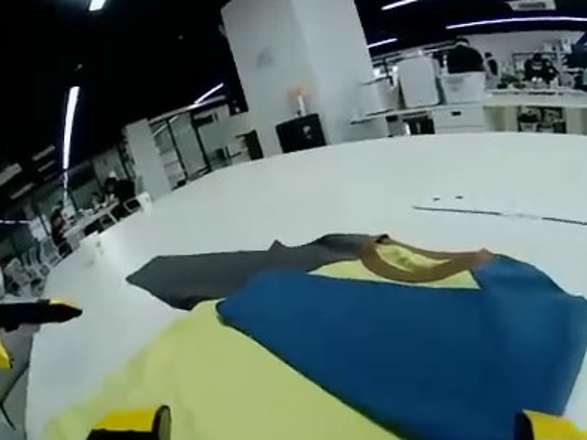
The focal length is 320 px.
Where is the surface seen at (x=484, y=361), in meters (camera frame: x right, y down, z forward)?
(0.111, 0.081, 0.146)

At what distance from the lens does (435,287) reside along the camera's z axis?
0.230 m

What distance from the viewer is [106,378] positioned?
25.7cm

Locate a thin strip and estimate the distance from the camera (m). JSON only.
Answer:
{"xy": [523, 217], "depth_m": 0.295}

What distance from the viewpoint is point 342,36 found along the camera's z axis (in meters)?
2.722

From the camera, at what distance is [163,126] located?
5.687 meters

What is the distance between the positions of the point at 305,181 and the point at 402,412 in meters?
0.656

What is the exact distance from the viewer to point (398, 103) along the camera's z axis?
2.338 metres

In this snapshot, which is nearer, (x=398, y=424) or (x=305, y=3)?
(x=398, y=424)

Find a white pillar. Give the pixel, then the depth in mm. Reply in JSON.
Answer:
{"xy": [292, 48], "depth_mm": 2557}

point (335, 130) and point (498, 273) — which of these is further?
point (335, 130)

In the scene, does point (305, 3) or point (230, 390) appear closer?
point (230, 390)

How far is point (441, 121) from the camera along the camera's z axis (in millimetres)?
1995

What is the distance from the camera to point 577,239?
22.0 cm

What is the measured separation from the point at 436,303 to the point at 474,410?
0.101 metres

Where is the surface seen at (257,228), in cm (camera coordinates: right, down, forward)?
(-6.0, 1.4, 52.9)

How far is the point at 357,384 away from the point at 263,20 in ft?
10.505

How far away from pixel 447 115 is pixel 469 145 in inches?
60.03

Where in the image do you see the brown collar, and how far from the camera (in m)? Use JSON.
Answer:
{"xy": [429, 264], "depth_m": 0.261}

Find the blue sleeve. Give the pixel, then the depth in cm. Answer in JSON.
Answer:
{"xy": [426, 339], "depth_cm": 18.3}

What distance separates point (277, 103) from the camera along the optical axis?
9.642ft
